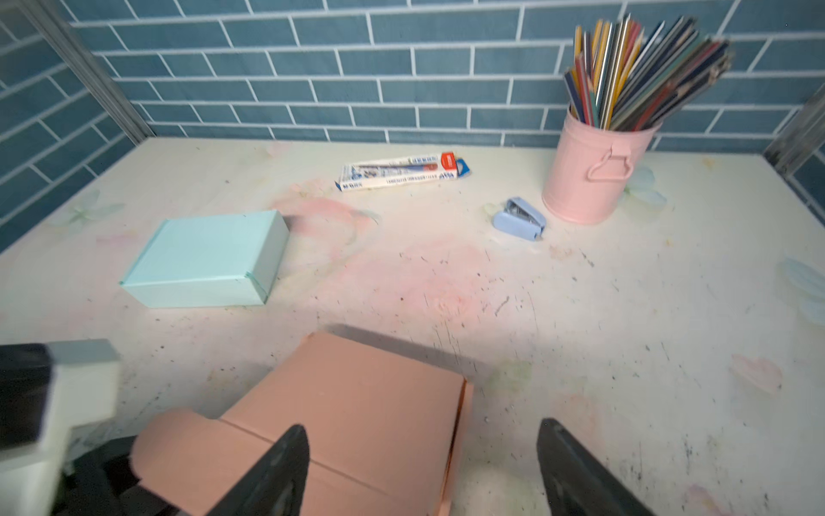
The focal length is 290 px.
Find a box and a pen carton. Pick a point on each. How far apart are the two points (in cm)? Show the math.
Box: at (207, 260), depth: about 33.5 cm
Pen carton: at (436, 167), depth: about 45.4 cm
Difference in the image plane: about 30.5 cm
Depth difference = 45.4 - 33.5 = 11.9 cm
Straight-line distance = sqrt(difference in the image plane^2 + depth difference^2) = sqrt(30.5^2 + 11.9^2) = 32.7 cm
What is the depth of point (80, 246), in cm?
43.2
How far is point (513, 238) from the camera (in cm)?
37.8
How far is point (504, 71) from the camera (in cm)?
45.1
